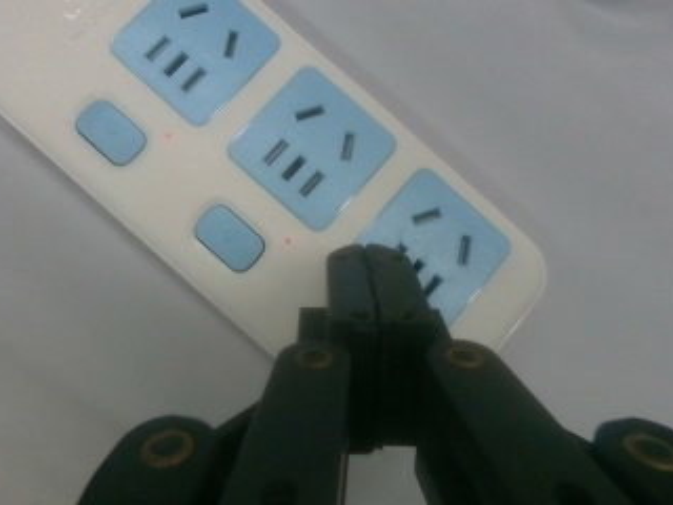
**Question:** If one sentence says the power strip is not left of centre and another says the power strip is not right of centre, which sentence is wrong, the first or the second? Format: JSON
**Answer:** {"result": "the first"}

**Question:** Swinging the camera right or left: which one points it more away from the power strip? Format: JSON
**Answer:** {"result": "right"}

